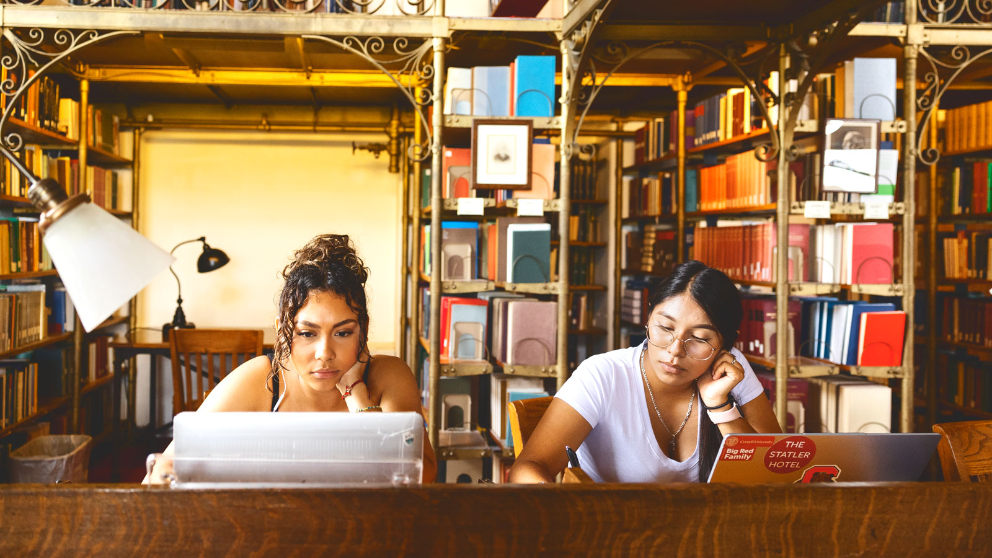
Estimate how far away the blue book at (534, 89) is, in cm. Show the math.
Edges: (534, 55), (534, 116)
Physical size ~ 26.8 cm
Apparent size = 116 - 55 = 61 px
Focal length ~ 660 px
Depth = focal length * physical size / apparent size = 660 * 26.8 / 61 = 290.0 cm
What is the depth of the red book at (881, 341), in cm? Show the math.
Edges: (881, 311), (881, 366)
Physical size ~ 23.0 cm
Apparent size = 366 - 311 = 55 px
Depth = focal length * physical size / apparent size = 660 * 23.0 / 55 = 276.0 cm
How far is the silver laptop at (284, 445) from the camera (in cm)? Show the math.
Edges: (175, 448), (423, 448)
Physical size ~ 33.9 cm
Apparent size = 423 - 175 = 248 px
Depth = focal length * physical size / apparent size = 660 * 33.9 / 248 = 90.2 cm
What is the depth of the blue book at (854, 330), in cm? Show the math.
Edges: (888, 302), (845, 364)
Physical size ~ 32.1 cm
Apparent size = sqrt((888 - 845)**2 + (364 - 302)**2) = 75 px
Depth = focal length * physical size / apparent size = 660 * 32.1 / 75 = 282.5 cm
